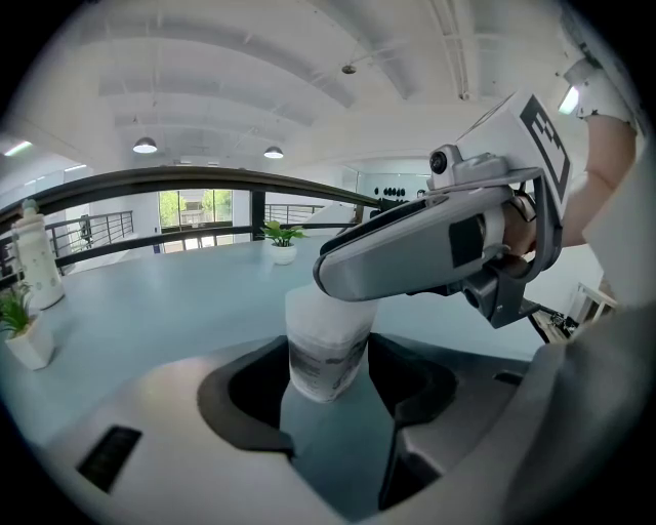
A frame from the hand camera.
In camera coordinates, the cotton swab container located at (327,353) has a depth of 0.07 metres.
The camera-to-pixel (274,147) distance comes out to 3.45 metres.
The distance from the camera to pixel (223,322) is 0.15 metres.
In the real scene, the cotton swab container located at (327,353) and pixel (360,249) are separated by 0.06 metres, point to point.
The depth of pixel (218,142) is 3.72 metres.
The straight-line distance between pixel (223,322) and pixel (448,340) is 0.27 metres.
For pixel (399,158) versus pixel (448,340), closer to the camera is pixel (448,340).
